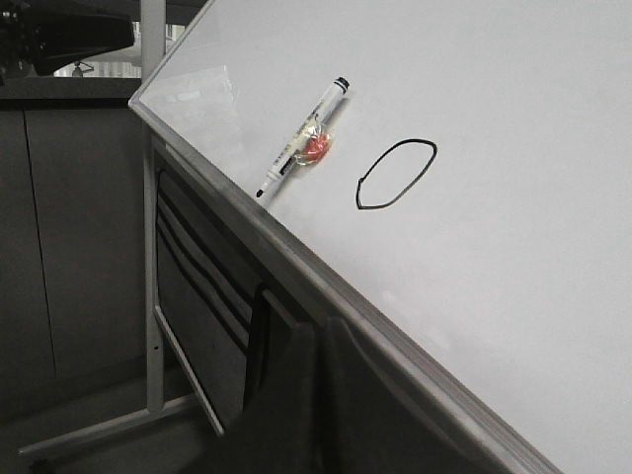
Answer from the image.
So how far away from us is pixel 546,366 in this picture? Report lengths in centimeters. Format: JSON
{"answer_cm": 26.1}
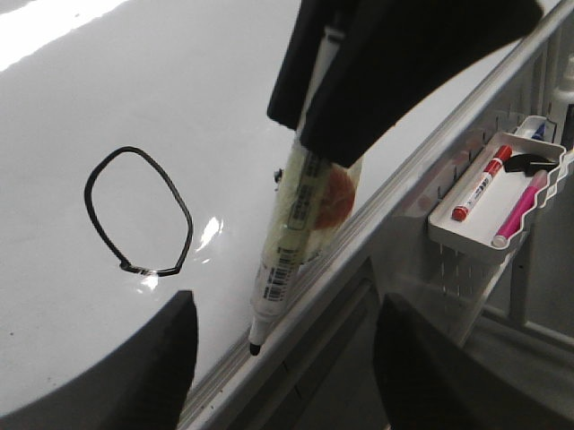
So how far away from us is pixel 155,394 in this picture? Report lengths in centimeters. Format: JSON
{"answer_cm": 8.2}
